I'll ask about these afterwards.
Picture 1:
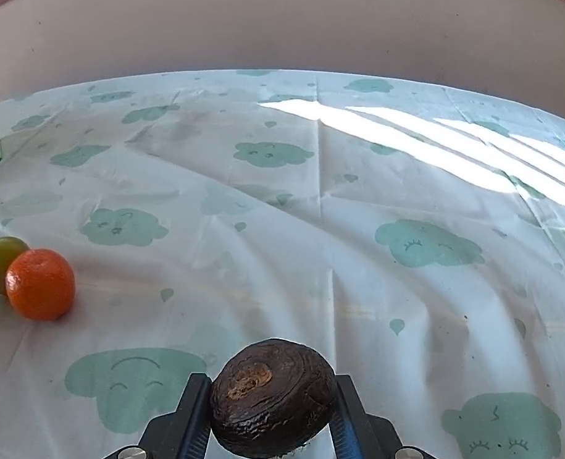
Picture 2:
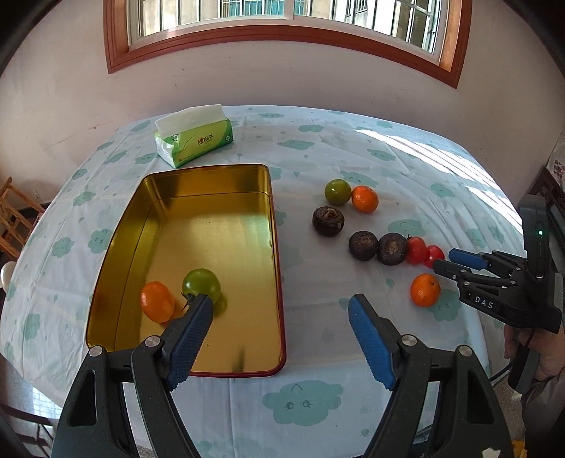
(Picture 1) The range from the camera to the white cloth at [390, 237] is 23 cm.
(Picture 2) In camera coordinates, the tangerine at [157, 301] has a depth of 17 cm.
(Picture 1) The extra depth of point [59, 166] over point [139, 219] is 7 cm.
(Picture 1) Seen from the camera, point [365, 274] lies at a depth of 20 cm.
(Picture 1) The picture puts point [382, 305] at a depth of 19 cm.
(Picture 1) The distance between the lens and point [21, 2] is 62 cm.
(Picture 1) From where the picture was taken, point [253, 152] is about 32 cm away.
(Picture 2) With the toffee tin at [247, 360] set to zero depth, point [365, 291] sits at 5 cm.
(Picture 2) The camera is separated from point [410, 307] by 21 cm.
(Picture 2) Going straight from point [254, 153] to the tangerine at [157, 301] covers 30 cm.
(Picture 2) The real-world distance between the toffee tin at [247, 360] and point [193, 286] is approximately 8 cm.
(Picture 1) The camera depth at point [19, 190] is 29 cm.
